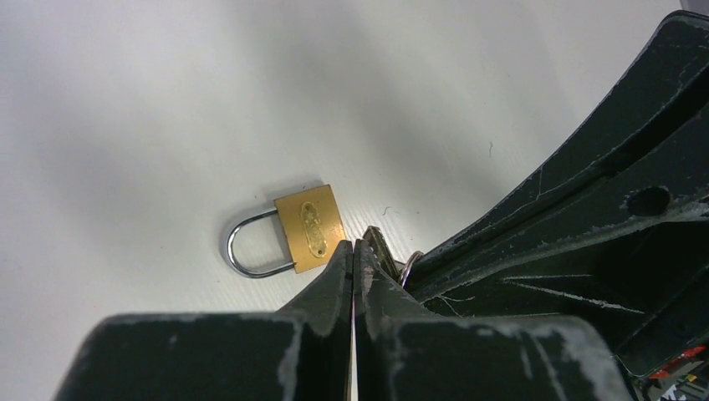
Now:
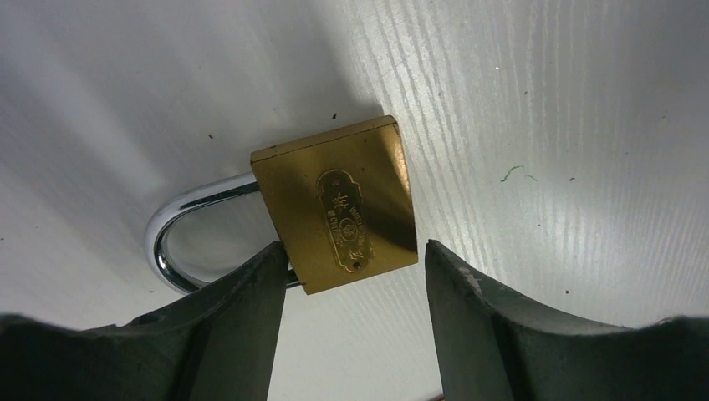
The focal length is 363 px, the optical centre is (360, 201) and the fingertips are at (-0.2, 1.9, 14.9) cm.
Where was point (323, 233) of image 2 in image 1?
[304, 234]
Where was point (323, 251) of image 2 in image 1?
[304, 245]
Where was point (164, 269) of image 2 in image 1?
[233, 263]
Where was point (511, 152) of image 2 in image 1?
[383, 200]
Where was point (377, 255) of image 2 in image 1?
[328, 246]
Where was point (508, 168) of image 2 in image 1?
[384, 207]
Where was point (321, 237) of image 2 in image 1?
[303, 237]
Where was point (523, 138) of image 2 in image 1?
[386, 193]
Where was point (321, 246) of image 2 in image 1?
[303, 241]
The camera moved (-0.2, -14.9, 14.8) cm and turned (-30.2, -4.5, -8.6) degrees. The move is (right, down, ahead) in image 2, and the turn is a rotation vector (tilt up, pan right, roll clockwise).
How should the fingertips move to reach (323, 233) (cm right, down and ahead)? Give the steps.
Same point in image 1: (304, 234)
Lens distortion: small
Corrected for the turn = (304, 234) rotated by (30.2, 4.5, 8.6) degrees = (340, 25)
Shift in y = 25 - 233 = -208 px
Pixels from centre = 25 - 201 = -176 px
Depth = (focal length · move down - pixels from centre · move ahead) / shift = (363 · (-14.9) - (-176) · 14.8) / (-208) = (-5408.7 - (-2604.8)) / (-208) = -2803.9 / (-208) = 13.5 cm
Right of the camera = (x - centre x) · depth / focal length = (323 - 360) · 13.5 / 363 = -1.4 cm
Down from the camera = (y - centre y) · depth / focal length = (233 - 201) · 13.5 / 363 = 1.2 cm
From the fingertips = (right, down, depth) - fingertips = (-1.4, 1.2, 13.5) - (-0.2, 1.9, 14.9) = (-1.2, -0.7, -1.4) cm
If I closed now, would that point be between the fingertips? maybe
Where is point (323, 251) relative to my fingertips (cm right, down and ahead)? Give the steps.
Same point in image 1: (304, 245)
Lens distortion: small
Corrected for the turn = (304, 245) rotated by (30.2, 4.5, 8.6) degrees = (339, 38)
Shift in y = 38 - 251 = -213 px
Pixels from centre = 38 - 201 = -163 px
Depth = (focal length · move down - pixels from centre · move ahead) / shift = (363 · (-14.9) - (-163) · 14.8) / (-213) = (-5408.7 - (-2412.4)) / (-213) = -2996.3 / (-213) = 14.1 cm
Right of the camera = (x - centre x) · depth / focal length = (323 - 360) · 14.1 / 363 = -1.4 cm
Down from the camera = (y - centre y) · depth / focal length = (251 - 201) · 14.1 / 363 = 1.9 cm
From the fingertips = (right, down, depth) - fingertips = (-1.4, 1.9, 14.1) - (-0.2, 1.9, 14.9) = (-1.2, 0.0, -0.8) cm
If I closed now, would that point be between the fingertips? yes
